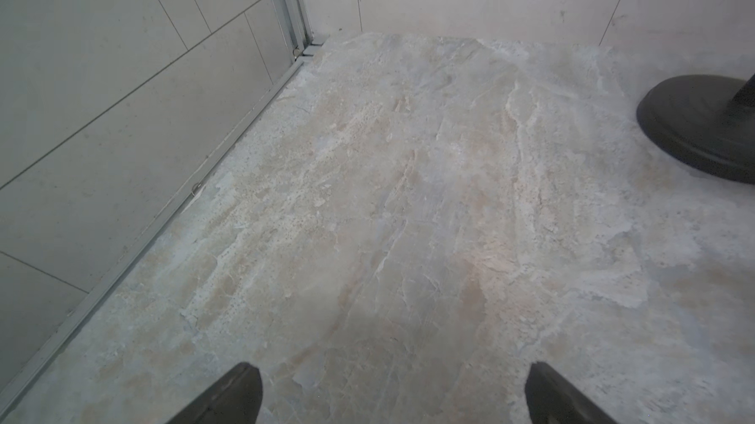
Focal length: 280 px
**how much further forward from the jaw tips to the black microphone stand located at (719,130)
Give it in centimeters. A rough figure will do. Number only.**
15

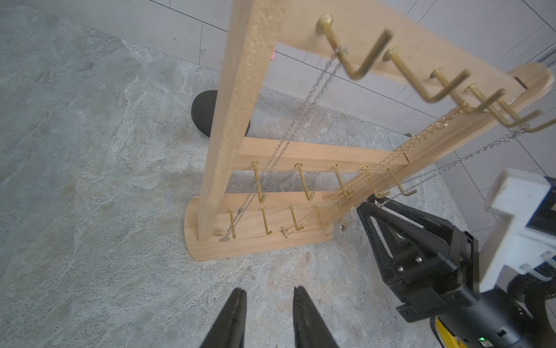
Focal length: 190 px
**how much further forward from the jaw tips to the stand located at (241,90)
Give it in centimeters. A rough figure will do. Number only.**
3

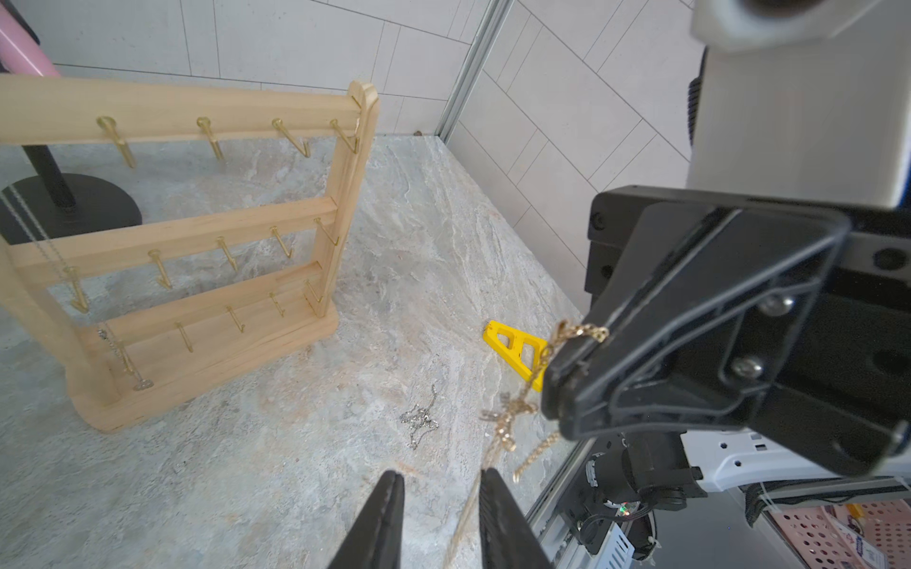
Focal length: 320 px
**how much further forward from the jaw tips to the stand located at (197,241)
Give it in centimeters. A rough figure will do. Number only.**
16

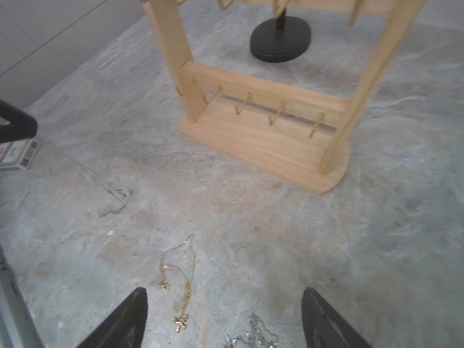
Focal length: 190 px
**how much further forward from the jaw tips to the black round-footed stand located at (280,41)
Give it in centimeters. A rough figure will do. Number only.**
39

